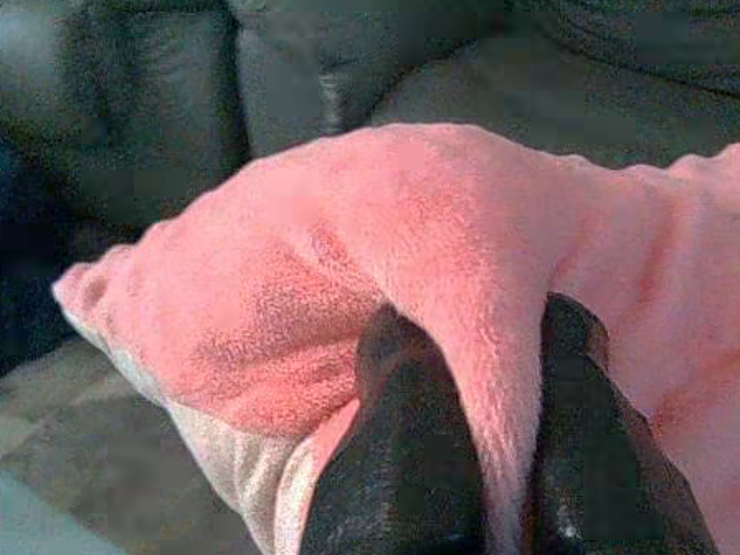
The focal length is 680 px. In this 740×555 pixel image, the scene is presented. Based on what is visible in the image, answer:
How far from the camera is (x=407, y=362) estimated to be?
0.069 metres

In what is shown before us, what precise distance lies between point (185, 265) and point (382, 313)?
0.208 feet

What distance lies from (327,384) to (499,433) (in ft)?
0.170

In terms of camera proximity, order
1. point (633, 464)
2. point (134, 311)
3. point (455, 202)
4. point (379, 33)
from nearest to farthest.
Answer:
point (633, 464)
point (455, 202)
point (134, 311)
point (379, 33)

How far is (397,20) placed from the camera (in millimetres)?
870

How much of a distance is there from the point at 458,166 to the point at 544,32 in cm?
106.8

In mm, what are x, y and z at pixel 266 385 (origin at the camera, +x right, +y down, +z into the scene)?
(-17, 18, 115)

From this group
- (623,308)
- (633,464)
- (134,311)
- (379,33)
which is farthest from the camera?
(379,33)

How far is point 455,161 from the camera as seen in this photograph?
3.84 inches

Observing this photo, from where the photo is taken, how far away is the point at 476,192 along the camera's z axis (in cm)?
8.9

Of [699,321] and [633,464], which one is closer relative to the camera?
[633,464]

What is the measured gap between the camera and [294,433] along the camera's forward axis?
0.112 meters

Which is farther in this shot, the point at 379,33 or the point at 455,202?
the point at 379,33

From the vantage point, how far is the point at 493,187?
9.1cm

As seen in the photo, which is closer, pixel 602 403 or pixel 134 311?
pixel 602 403

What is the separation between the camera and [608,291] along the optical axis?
108 mm

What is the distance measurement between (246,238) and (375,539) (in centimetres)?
7.7

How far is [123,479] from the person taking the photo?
950 mm

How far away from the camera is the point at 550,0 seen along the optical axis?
104.9cm

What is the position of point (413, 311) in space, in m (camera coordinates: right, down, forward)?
(0.005, 0.004, 0.075)

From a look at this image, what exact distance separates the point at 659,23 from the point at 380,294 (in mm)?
1059

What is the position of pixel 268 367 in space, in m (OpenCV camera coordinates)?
(-0.017, 0.015, 0.115)

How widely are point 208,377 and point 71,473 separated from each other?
0.951 meters
